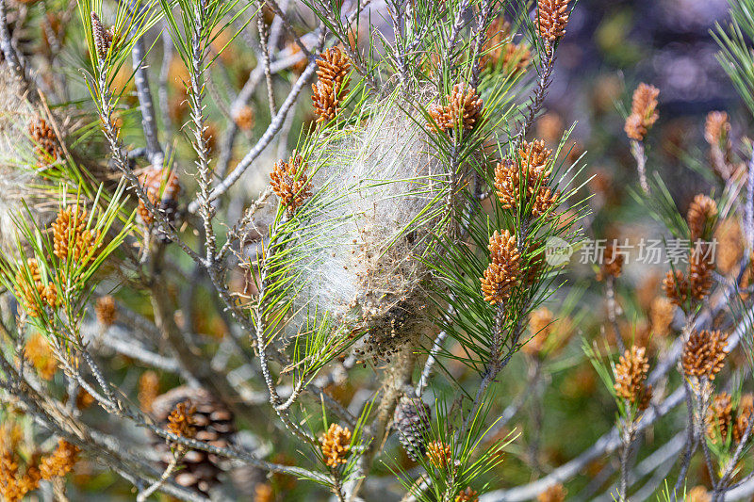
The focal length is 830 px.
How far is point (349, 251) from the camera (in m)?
0.479
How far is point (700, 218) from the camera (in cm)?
59.4
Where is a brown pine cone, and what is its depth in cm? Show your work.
Pixel: (204, 430)
Edges: (187, 386), (207, 493)
Apparent span = √((207 − 187)² + (493 − 386)²) = 109 px
Real span ≈ 8.9 cm
Distance = focal length × real span ÷ apparent span = 830 × 8.9 ÷ 109 = 67.8 cm
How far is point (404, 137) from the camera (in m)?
0.488
